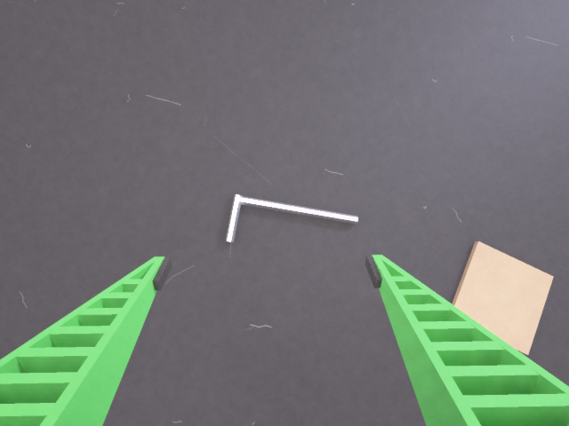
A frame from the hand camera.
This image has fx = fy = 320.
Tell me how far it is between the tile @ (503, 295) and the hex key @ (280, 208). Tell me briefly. About 6.4 inches apart.
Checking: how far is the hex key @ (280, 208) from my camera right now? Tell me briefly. Estimated at 8.5 inches.
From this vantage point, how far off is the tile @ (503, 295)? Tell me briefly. About 8.5 inches.
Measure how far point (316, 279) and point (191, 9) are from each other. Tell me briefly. About 8.7 inches.
